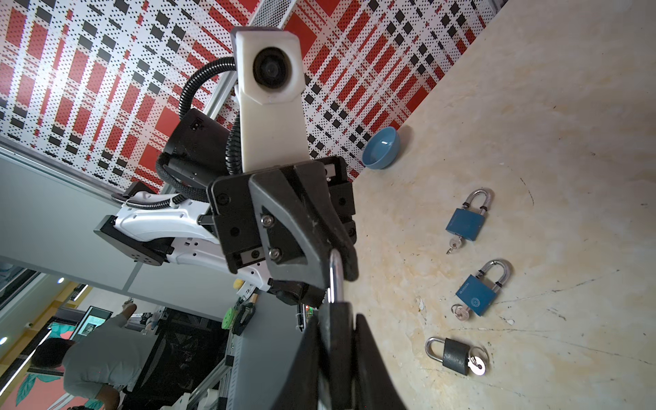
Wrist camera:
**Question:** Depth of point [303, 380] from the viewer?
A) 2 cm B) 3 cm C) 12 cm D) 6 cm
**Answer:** D) 6 cm

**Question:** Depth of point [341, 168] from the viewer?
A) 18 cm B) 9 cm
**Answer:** A) 18 cm

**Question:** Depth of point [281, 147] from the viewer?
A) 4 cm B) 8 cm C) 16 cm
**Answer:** C) 16 cm

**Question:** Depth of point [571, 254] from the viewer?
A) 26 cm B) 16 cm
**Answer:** A) 26 cm

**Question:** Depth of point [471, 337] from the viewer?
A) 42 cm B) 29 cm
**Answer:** B) 29 cm

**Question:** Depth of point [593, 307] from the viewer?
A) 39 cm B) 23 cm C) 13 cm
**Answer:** B) 23 cm

